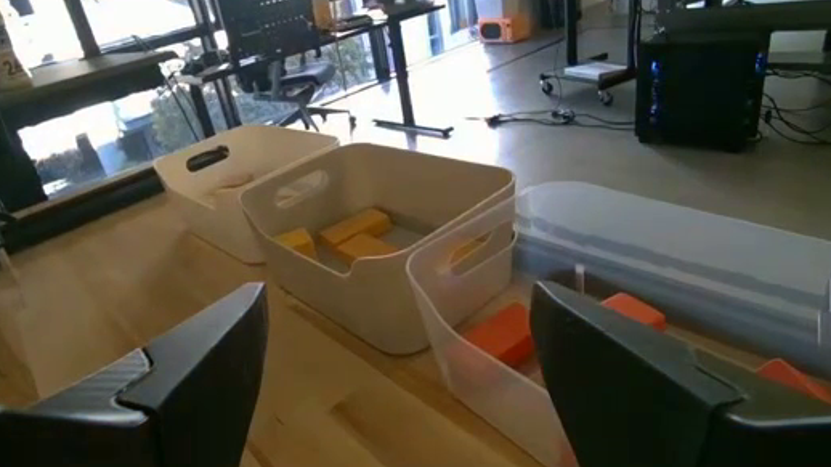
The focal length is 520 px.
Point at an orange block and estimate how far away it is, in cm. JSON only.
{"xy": [499, 334], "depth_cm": 30.9}
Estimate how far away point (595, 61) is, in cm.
374.1
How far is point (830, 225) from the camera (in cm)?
172.7
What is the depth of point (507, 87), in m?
3.974
